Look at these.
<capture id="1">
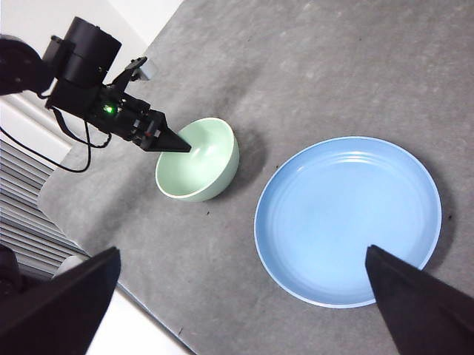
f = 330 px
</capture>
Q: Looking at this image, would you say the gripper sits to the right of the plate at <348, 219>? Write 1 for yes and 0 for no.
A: 0
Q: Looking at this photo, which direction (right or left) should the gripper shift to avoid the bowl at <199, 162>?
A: Right.
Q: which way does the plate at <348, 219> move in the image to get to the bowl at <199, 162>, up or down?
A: Up.
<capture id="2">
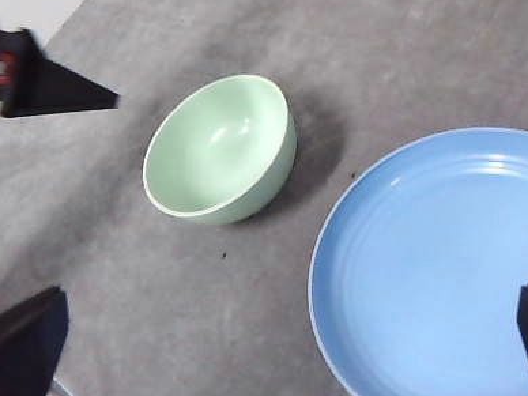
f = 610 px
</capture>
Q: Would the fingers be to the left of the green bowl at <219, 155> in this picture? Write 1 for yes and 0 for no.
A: 0
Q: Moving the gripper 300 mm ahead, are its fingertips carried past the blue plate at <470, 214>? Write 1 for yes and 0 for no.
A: 1
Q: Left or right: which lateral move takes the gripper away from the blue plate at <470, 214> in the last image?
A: Left.
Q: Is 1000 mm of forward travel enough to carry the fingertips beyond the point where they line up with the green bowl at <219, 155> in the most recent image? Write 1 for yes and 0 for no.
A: 1
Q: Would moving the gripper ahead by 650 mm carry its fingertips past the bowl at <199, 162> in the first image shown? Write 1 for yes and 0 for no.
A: 1
